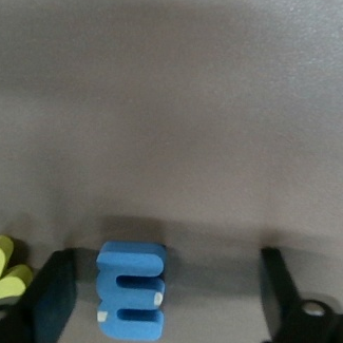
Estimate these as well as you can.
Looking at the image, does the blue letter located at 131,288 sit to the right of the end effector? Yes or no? No
